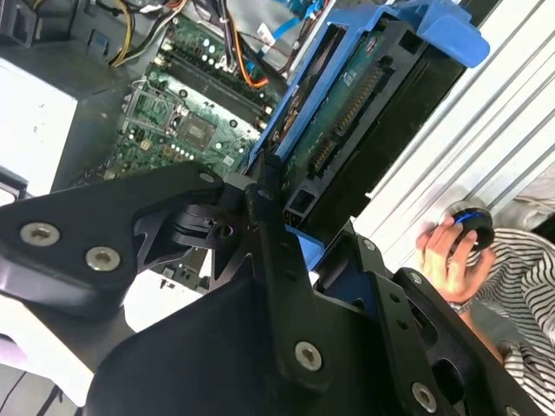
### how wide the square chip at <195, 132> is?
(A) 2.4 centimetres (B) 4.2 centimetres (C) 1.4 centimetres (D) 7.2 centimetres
B

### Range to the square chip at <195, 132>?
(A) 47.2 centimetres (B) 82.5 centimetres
A

